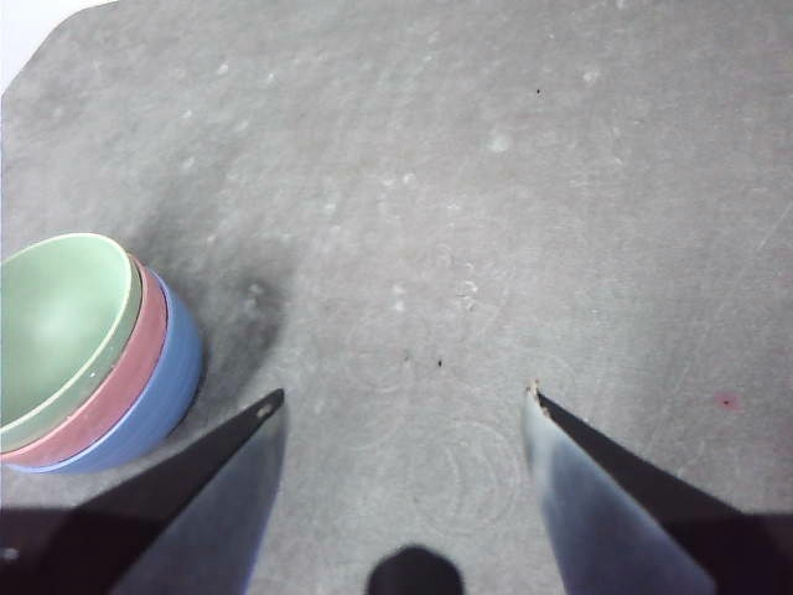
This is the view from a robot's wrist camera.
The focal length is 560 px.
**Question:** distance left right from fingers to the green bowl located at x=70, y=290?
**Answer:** 236 millimetres to the left

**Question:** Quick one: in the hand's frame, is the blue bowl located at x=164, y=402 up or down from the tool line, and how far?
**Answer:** 114 millimetres down

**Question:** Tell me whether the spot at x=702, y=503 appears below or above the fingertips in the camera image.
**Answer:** Below

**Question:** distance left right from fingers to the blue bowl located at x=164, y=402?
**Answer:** 149 millimetres to the left

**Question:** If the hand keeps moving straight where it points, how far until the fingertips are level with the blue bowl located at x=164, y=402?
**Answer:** Approx. 183 millimetres

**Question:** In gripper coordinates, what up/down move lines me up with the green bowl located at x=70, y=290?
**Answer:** 67 millimetres down

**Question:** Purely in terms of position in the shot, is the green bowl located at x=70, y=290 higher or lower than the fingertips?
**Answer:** Higher

